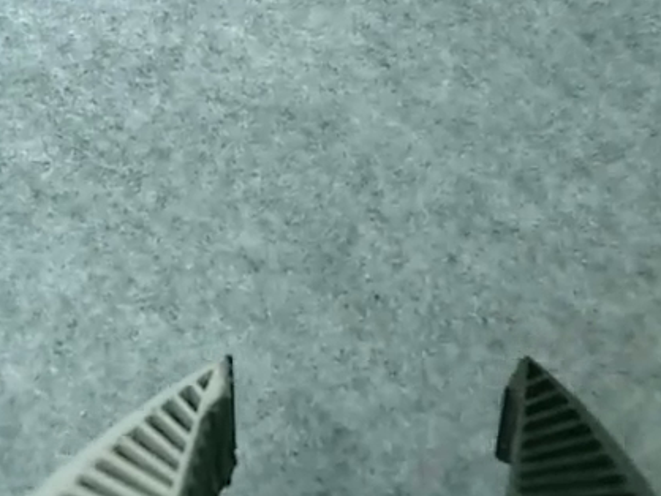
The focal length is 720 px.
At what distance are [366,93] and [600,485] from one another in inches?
4.79

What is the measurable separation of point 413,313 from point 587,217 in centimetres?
5.4

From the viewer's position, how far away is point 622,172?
19.1cm

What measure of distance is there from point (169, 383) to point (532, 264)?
0.090 m

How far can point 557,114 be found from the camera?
0.196 m

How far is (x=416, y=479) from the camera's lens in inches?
6.00

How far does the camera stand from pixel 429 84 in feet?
0.637

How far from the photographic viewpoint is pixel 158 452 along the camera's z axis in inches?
3.90

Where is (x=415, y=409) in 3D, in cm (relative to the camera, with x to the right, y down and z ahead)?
(1.9, 3.6, 15.8)

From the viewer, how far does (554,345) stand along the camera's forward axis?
6.64 inches

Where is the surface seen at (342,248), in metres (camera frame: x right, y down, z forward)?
(0.003, 0.000, 0.169)

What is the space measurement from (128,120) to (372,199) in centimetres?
6.3

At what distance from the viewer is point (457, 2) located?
209 mm

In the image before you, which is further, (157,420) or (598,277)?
(598,277)

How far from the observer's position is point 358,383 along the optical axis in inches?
6.21

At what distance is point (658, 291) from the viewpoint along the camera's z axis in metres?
0.179

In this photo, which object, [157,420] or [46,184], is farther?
[46,184]

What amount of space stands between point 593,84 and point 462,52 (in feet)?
0.123

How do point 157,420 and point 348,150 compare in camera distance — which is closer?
point 157,420

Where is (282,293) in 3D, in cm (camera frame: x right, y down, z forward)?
(-1.1, 1.0, 16.3)

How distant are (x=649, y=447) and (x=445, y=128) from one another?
9.0 cm
